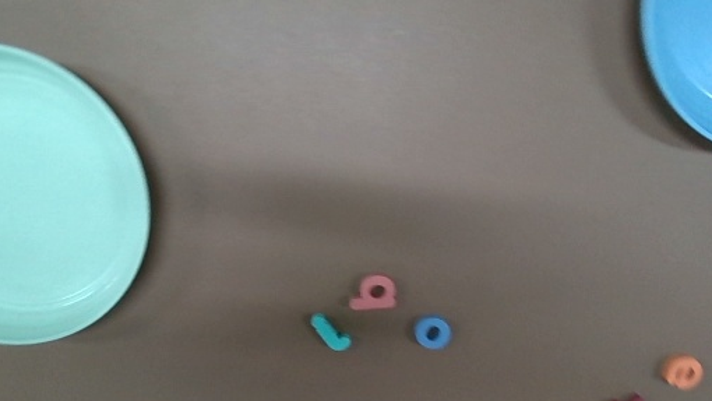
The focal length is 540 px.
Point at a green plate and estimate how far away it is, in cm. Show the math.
Position in the image: (14, 199)
Endpoints: (14, 48), (14, 343)
Span in the image = 343 - 48 = 295 px
Physical span ≈ 19.6 cm
Depth = focal length · physical span / span in the image = 540 · 19.6 / 295 = 35.9 cm
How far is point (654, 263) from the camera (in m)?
0.394
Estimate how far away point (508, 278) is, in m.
0.395
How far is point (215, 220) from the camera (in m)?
0.381
